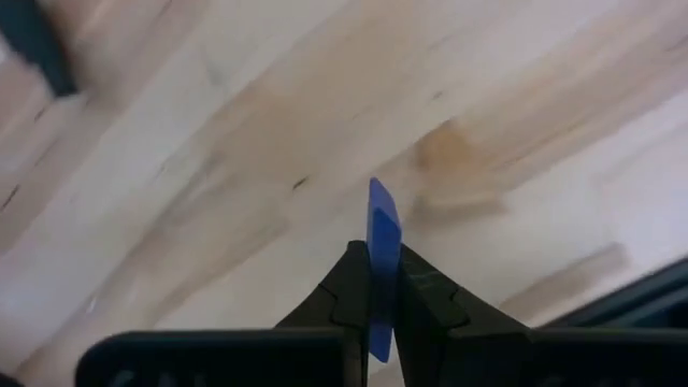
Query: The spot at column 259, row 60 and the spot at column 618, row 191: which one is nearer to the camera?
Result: The spot at column 259, row 60
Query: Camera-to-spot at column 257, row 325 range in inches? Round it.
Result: Around 6 inches
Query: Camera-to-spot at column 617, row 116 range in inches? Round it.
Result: Around 4 inches
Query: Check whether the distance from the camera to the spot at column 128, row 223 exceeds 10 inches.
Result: No
